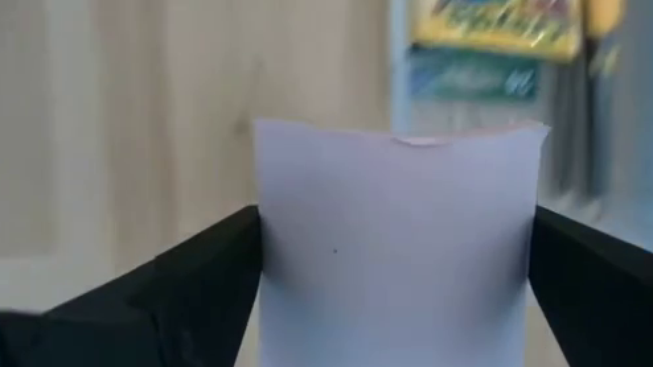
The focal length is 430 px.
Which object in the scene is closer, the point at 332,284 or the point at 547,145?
the point at 332,284

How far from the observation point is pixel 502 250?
10.4 cm

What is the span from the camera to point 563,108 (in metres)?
0.20

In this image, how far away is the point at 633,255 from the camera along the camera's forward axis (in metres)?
0.08

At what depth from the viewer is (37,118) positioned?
176 mm

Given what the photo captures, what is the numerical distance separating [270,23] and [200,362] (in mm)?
148

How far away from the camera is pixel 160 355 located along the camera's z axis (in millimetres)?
68

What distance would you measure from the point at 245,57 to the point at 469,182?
0.12m

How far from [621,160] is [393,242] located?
181mm

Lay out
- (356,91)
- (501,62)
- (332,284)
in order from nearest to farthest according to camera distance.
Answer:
(332,284)
(501,62)
(356,91)

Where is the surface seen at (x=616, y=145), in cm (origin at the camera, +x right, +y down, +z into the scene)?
(15.1, -2.0, 21.1)

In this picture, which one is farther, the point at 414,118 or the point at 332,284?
the point at 414,118

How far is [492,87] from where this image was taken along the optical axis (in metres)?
0.19

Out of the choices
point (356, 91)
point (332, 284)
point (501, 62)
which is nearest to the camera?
point (332, 284)

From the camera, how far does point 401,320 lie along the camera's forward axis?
10.4cm

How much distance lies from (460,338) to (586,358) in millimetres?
30

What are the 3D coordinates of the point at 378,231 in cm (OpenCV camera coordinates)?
(1.2, 1.1, 10.0)

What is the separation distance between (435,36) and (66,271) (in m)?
0.18

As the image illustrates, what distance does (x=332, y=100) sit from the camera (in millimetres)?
195

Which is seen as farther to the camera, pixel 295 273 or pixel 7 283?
pixel 7 283

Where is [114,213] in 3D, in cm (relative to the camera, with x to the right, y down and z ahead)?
(-9.0, 1.2, 18.5)

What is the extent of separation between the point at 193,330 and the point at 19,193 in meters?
0.14

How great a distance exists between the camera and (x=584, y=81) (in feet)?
0.61
